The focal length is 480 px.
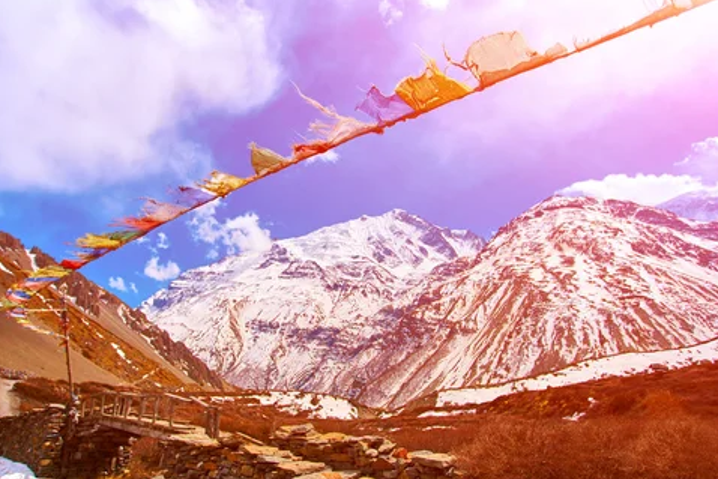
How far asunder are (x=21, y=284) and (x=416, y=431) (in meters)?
24.5

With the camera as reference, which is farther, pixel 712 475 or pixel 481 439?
pixel 481 439

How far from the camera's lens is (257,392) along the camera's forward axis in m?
55.8

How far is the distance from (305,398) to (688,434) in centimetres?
4542

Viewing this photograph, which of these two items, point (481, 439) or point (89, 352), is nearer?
point (481, 439)

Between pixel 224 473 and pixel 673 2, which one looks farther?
pixel 224 473

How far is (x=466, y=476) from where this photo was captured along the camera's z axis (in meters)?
10.2

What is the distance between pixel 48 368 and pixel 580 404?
5607cm

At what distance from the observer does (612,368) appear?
48536 mm

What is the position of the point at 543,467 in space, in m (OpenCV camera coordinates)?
(3.46, 4.29, 8.90)

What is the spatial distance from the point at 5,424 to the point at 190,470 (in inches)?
662

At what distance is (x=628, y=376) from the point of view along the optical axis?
40.7 metres

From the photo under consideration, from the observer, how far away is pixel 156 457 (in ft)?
85.6

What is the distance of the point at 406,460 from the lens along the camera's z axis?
38.8ft

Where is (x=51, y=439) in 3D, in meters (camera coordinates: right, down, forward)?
(-13.35, 8.68, 20.68)

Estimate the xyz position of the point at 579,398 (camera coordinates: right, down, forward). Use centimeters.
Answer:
(1349, 977, 2917)

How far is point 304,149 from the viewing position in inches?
120

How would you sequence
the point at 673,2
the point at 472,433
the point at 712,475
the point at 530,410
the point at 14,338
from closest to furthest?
1. the point at 673,2
2. the point at 712,475
3. the point at 472,433
4. the point at 530,410
5. the point at 14,338

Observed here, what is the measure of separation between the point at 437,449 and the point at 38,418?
1798cm

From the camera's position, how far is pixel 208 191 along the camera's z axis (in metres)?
3.30

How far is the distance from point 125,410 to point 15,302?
13041 millimetres

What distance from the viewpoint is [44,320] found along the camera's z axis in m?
76.5

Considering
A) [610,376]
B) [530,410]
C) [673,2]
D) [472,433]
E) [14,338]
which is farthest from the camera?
[14,338]
